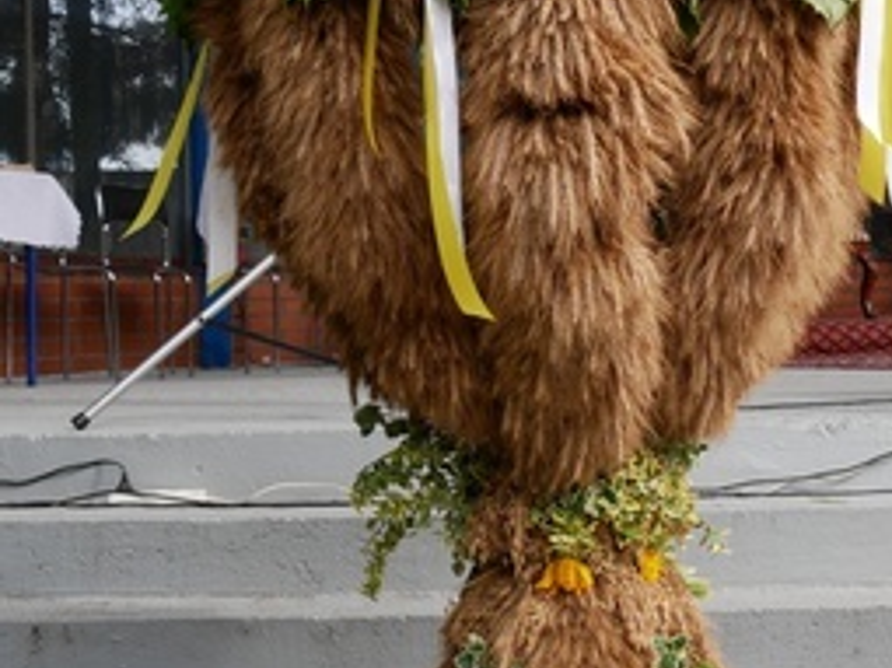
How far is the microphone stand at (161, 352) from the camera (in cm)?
328.0
